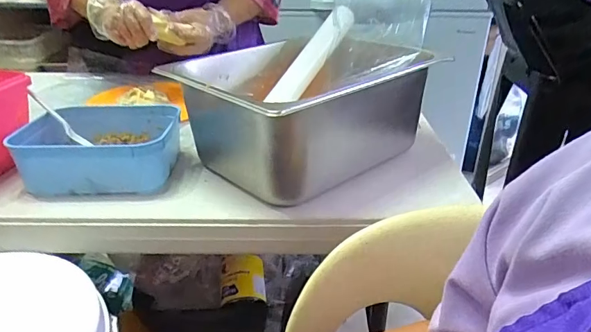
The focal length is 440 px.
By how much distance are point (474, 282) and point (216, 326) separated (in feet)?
1.578

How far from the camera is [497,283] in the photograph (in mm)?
280

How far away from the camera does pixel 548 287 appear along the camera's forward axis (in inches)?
8.87

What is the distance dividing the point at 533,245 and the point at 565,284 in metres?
0.025

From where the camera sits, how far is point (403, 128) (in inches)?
24.03

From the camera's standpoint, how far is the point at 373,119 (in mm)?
549

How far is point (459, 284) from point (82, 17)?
91.7 centimetres

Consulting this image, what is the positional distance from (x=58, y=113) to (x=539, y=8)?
0.906m

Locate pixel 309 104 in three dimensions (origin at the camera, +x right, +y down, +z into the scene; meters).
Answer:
(0.013, -0.060, 0.429)

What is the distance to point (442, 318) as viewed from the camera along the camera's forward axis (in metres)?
0.309

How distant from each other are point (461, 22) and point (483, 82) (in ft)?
1.229

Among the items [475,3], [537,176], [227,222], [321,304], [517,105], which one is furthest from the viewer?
[517,105]

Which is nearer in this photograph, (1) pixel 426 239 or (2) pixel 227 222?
(1) pixel 426 239

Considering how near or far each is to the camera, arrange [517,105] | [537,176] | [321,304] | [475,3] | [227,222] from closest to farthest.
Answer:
[537,176] → [321,304] → [227,222] → [475,3] → [517,105]

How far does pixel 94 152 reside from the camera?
516mm

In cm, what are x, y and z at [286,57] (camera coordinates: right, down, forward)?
(-1.4, -17.1, 68.8)

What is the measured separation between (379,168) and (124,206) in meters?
0.328

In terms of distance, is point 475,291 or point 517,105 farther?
point 517,105

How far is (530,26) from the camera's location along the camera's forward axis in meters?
0.900

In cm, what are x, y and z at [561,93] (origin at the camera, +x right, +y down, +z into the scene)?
(56.5, -15.5, 93.0)

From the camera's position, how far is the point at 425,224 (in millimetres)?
434

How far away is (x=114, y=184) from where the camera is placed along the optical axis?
543 mm

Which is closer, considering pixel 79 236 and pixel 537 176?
pixel 537 176
